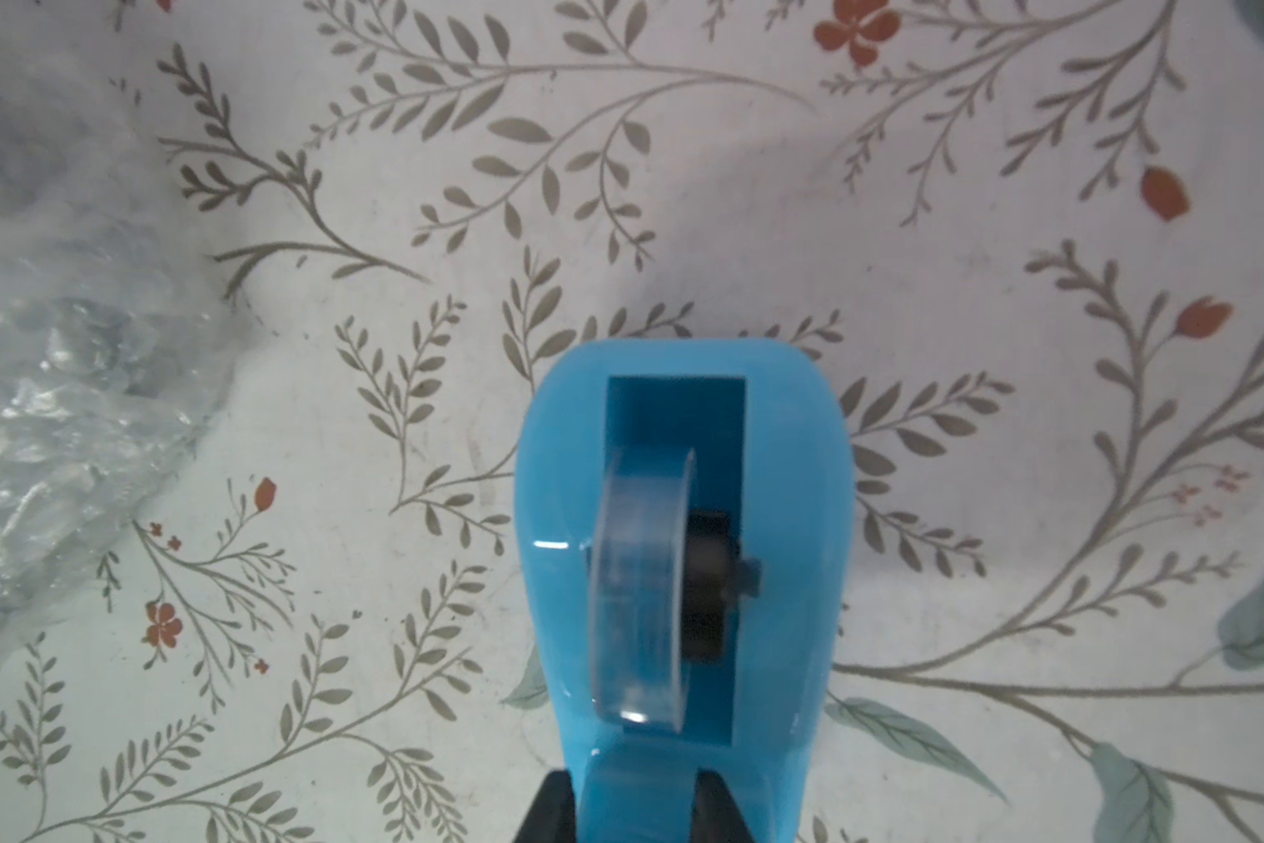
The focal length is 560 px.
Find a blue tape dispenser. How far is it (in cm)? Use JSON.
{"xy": [685, 481], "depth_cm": 8.3}
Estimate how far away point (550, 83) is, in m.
0.125
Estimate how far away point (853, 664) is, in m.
0.126
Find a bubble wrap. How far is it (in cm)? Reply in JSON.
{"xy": [42, 341], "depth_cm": 10.2}
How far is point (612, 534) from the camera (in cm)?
8.2
